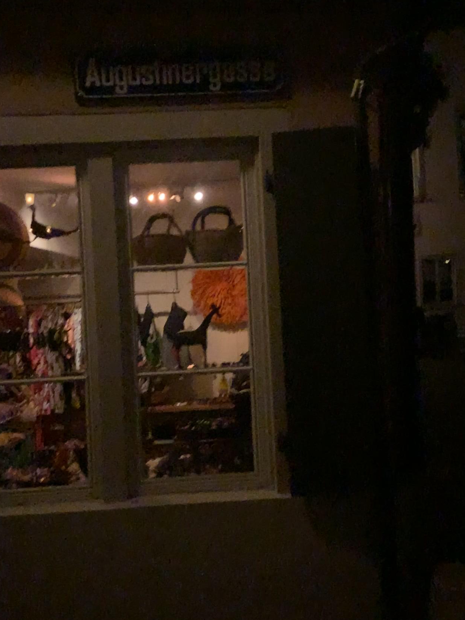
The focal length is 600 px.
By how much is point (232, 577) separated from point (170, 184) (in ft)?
8.68

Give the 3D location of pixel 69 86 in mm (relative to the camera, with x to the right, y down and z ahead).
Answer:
(-694, -951, 2546)

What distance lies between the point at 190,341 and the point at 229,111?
1.02 metres

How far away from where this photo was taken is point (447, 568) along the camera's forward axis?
242 cm

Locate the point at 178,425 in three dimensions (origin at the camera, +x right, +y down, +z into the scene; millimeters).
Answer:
(-243, 524, 2704)

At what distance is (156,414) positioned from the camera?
8.70ft

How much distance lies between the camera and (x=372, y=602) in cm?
254

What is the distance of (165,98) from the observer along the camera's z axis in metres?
2.56

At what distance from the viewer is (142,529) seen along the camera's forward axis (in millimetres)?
2515

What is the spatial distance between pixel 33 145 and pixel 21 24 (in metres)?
0.49

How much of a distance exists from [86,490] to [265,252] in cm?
129

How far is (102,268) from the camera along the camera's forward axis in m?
2.57

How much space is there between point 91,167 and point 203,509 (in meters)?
1.54

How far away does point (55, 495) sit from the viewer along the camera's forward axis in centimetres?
256

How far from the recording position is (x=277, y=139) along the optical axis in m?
2.58

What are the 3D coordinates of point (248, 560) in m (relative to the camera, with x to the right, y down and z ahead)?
(0.07, 1.06, 2.52)

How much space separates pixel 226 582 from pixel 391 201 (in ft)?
5.85

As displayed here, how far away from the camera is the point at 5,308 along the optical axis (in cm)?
295
